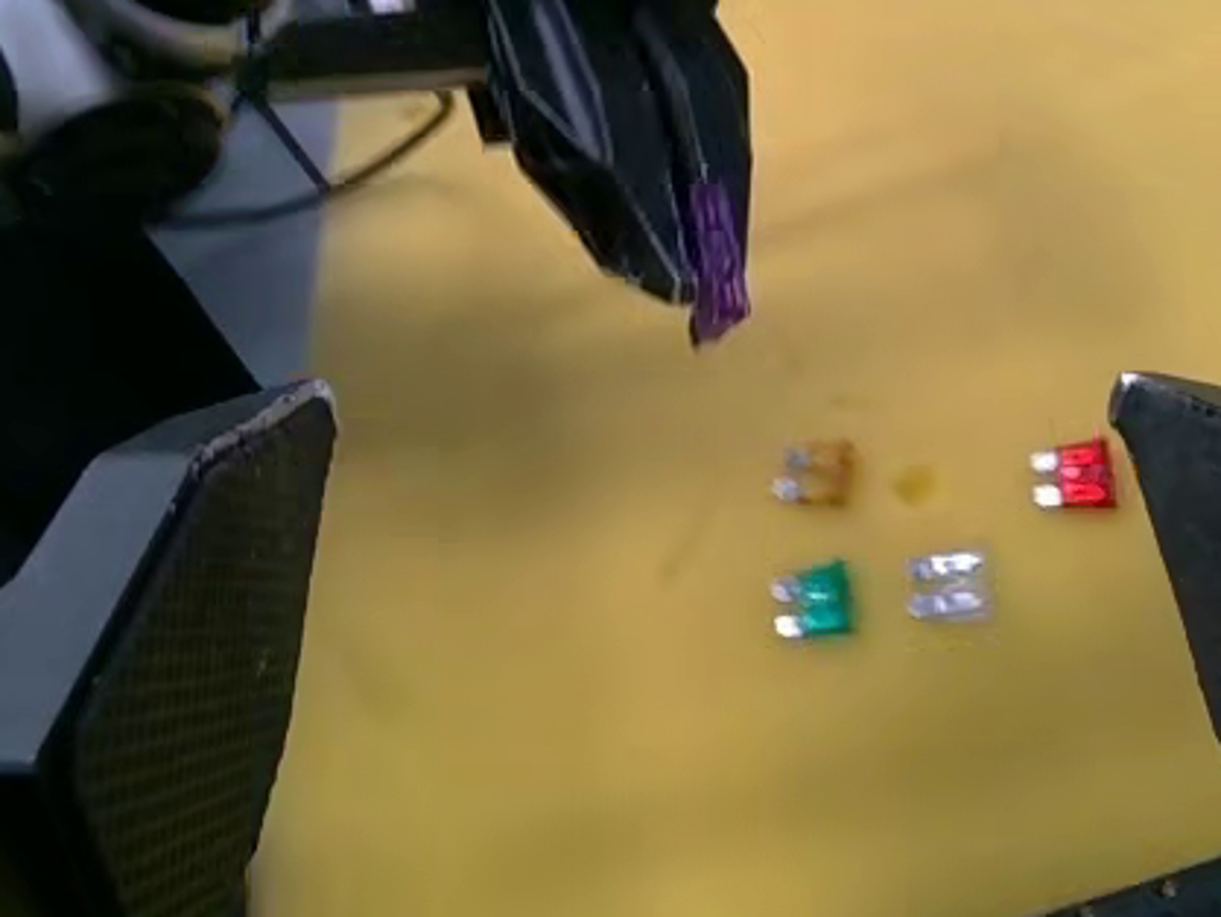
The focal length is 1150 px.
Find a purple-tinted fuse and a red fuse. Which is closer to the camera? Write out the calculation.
Purple-tinted fuse: pixel (720, 308), depth ≈ 14.7 cm
Red fuse: pixel (1076, 468), depth ≈ 27.9 cm
Depths: 14.7 < 27.9
Closer: purple-tinted fuse
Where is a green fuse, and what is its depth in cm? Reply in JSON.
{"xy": [816, 600], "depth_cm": 27.8}
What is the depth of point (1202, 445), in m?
0.09
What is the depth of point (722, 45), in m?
0.18
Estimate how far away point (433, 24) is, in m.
0.20
